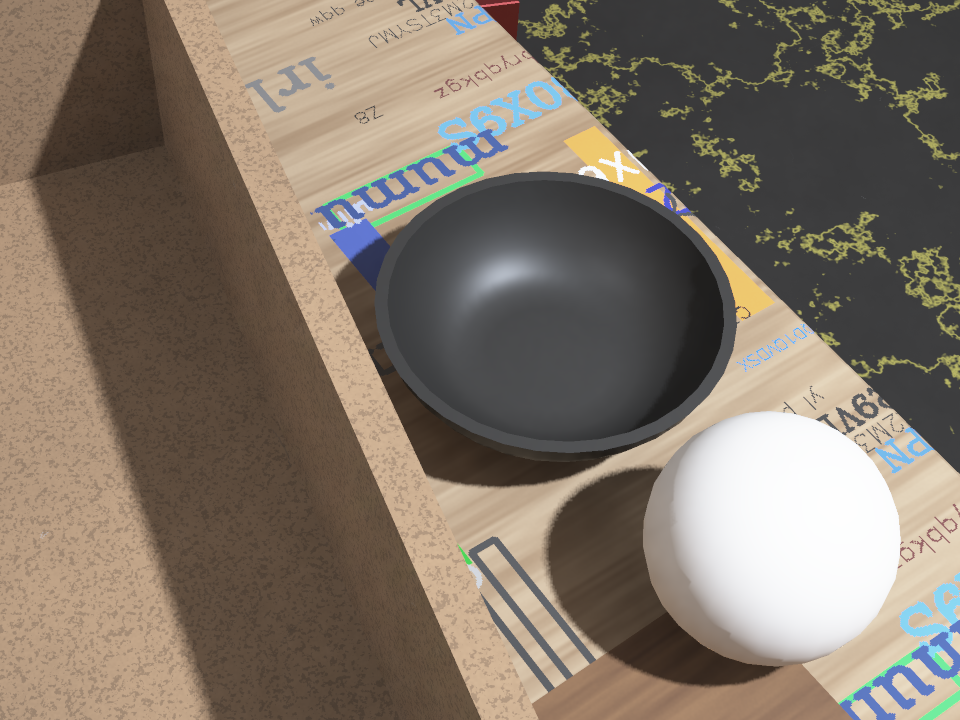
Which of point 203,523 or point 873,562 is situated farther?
point 203,523

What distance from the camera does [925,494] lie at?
14.68 inches

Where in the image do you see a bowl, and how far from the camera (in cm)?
[555,315], 39.5 cm

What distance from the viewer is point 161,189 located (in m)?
0.416

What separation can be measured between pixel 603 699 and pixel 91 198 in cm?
18.8

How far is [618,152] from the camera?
0.437 metres

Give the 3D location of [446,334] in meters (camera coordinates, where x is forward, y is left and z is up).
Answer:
(0.388, 0.008, 0.006)

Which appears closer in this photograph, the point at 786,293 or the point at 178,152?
the point at 178,152

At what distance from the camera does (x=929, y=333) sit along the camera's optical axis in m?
1.500

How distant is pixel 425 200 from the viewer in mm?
423

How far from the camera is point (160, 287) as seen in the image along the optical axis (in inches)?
15.60

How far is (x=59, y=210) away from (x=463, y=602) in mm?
196

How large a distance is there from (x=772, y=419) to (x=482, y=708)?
102 mm

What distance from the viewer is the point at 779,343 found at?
39.8cm

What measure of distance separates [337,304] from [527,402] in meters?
0.088

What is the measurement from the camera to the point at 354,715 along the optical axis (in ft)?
1.080

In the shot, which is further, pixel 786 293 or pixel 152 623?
pixel 786 293

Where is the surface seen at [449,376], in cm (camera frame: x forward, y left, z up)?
(38.0, 0.7, -0.4)
